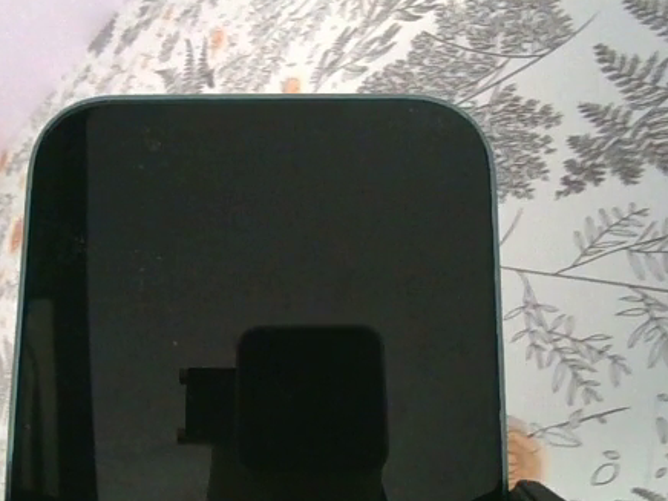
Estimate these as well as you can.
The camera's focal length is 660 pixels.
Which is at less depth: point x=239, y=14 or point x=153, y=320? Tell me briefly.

Point x=153, y=320 is nearer the lens.

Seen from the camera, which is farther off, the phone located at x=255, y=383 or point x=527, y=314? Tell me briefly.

It's point x=527, y=314.

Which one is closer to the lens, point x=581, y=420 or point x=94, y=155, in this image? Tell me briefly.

Point x=94, y=155 is the nearer one.

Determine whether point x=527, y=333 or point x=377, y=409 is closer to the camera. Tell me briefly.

It looks like point x=377, y=409 is nearer.

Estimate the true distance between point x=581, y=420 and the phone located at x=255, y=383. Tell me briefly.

0.153 meters or so.

